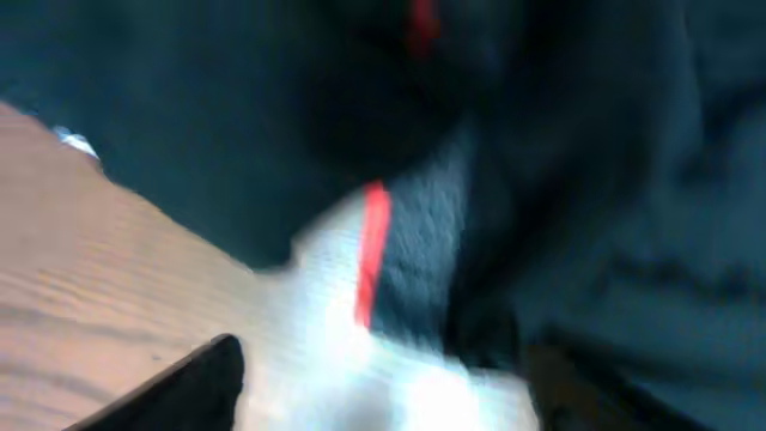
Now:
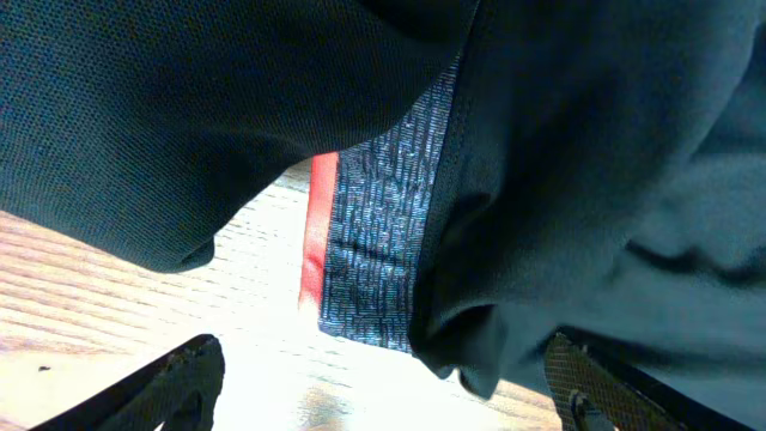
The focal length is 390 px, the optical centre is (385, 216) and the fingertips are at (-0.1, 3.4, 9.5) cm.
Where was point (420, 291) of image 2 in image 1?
[451, 302]
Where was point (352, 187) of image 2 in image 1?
[399, 218]
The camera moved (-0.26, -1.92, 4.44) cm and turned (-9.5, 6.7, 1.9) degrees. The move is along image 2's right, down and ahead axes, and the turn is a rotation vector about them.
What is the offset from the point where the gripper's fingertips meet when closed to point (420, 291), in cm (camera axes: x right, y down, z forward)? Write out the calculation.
Same point in image 1: (451, 302)
Lens distortion: small
Without the rotation = (451, 302) rotated by (9.5, -6.7, -1.9) degrees = (405, 234)
Disparity in y = 234 - 291 = -57 px
Pixels from centre = 234 - 216 = 18 px
Depth = (focal length * move down - pixels from centre * move ahead) / disparity = (390 * (-1.92) - 18 * 4.44) / (-57) = (-748.8 - 79.92) / (-57) = -828.72 / (-57) = 14.5 cm
Right of the camera = (x - centre x) * depth / focal length = (420 - 385) * 14.5 / 390 = 1.3 cm
Down from the camera = (y - centre y) * depth / focal length = (291 - 216) * 14.5 / 390 = 2.8 cm
Offset = (right, down, depth) - fingertips = (1.3, 2.8, 14.5) - (-0.1, 3.4, 9.5) = (1.4, -0.6, 5.0) cm
Would closing now pinch that exact spot? no
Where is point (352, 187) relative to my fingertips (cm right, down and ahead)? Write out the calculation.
Same point in image 1: (399, 218)
Lens distortion: small
Without the rotation = (399, 218) rotated by (9.5, -6.7, -1.9) degrees = (352, 153)
Disparity in y = 153 - 187 = -34 px
Pixels from centre = 153 - 216 = -63 px
Depth = (focal length * move down - pixels from centre * move ahead) / disparity = (390 * (-1.92) - (-63) * 4.44) / (-34) = (-748.8 - (-279.72)) / (-34) = -469.08 / (-34) = 13.8 cm
Right of the camera = (x - centre x) * depth / focal length = (352 - 385) * 13.8 / 390 = -1.2 cm
Down from the camera = (y - centre y) * depth / focal length = (187 - 216) * 13.8 / 390 = -1.0 cm
Offset = (right, down, depth) - fingertips = (-1.2, -1.0, 13.8) - (-0.1, 3.4, 9.5) = (-1.1, -4.4, 4.3) cm
Would closing now pinch that exact spot? no
